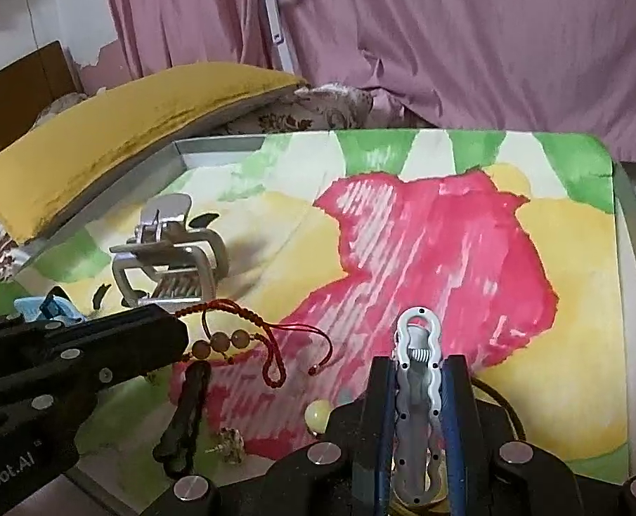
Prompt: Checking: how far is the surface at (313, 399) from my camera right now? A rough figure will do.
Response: 16 centimeters

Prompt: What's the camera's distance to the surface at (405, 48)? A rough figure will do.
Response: 112 centimeters

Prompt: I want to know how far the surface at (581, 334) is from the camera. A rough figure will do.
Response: 15 centimeters

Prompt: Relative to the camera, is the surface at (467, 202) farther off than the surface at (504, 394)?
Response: yes

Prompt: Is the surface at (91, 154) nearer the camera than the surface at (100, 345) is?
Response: no

